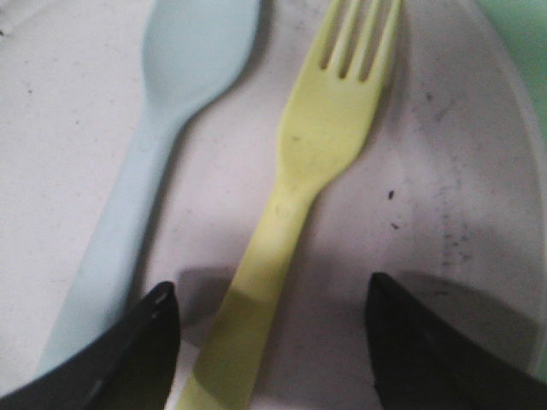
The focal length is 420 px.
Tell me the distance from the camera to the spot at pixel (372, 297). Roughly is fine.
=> 118 mm
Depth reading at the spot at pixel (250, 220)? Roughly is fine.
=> 125 mm
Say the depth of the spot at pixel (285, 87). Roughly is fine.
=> 123 mm
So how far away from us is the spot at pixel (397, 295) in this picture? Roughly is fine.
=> 102 mm
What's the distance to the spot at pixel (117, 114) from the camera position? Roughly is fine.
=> 126 mm
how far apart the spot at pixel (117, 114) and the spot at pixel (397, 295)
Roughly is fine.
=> 93 mm
